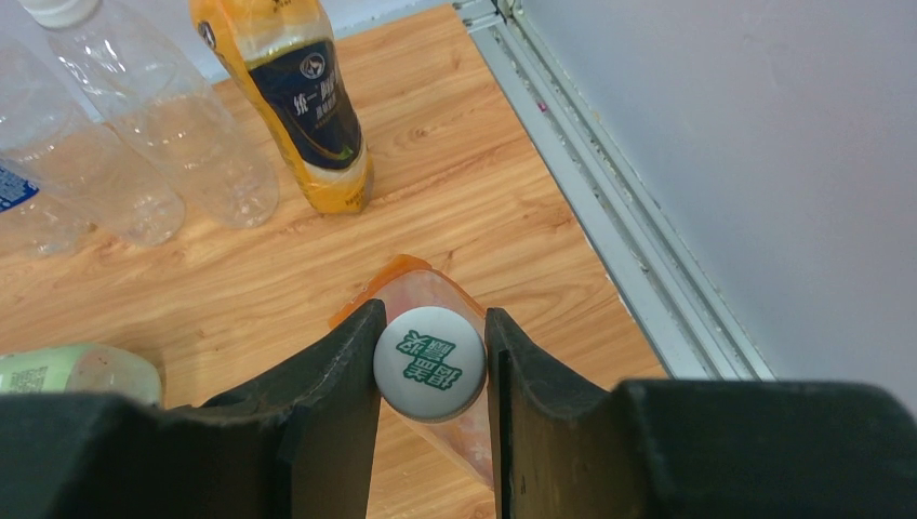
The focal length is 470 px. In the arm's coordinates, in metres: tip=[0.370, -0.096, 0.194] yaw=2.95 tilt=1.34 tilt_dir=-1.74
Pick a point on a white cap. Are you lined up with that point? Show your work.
White cap: at (430, 359)
Where the gripper would land if it went straight down: (473, 403)
Error right in the image: about 0.003 m
Error up in the image: about -0.022 m (measured in the arm's xy plane; from this camera angle, the point appears above the landing spot)
Image right, in the arm's axes = (cos(yaw), sin(yaw)) = (cos(2.95), sin(2.95)) = (-0.982, 0.190)
Image up, in the arm's axes = (-sin(yaw), cos(yaw)) = (-0.190, -0.982)
Move = error right * image right + error up * image up = 0.003 * (-0.982, 0.190) + (-0.022) * (-0.190, -0.982) = (0.001, 0.022) m
Goal = tip + move = (0.370, -0.096) + (0.001, 0.022) = (0.371, -0.074) m
Distance to move = sqrt(0.001^2 + 0.022^2) = 0.022 m
Lined up (within 0.02 m)? 0.022 >= 0.02, so no
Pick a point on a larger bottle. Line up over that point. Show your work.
Larger bottle: at (147, 91)
Where the gripper would land if it went straight down: (473, 403)
Error right in the image: about -0.170 m
Error up in the image: about 0.148 m
Image right, in the arm's axes = (cos(yaw), sin(yaw)) = (cos(2.95), sin(2.95)) = (-0.982, 0.190)
Image up, in the arm's axes = (-sin(yaw), cos(yaw)) = (-0.190, -0.982)
Move = error right * image right + error up * image up = -0.170 * (-0.982, 0.190) + 0.148 * (-0.190, -0.982) = (0.139, -0.178) m
Goal = tip + move = (0.370, -0.096) + (0.139, -0.178) = (0.509, -0.274) m
Distance to move = sqrt(0.139^2 + (-0.178)^2) = 0.226 m
Lined up already (within 0.02 m)? 0.226 >= 0.02, so no
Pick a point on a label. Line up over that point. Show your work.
Label: at (297, 80)
Where the gripper would land if it went straight down: (473, 403)
Error right in the image: about -0.086 m
Error up in the image: about 0.153 m
Image right, in the arm's axes = (cos(yaw), sin(yaw)) = (cos(2.95), sin(2.95)) = (-0.982, 0.190)
Image up, in the arm's axes = (-sin(yaw), cos(yaw)) = (-0.190, -0.982)
Move = error right * image right + error up * image up = -0.086 * (-0.982, 0.190) + 0.153 * (-0.190, -0.982) = (0.055, -0.167) m
Goal = tip + move = (0.370, -0.096) + (0.055, -0.167) = (0.425, -0.263) m
Distance to move = sqrt(0.055^2 + (-0.167)^2) = 0.176 m
Lined up already (within 0.02 m)? 0.176 >= 0.02, so no
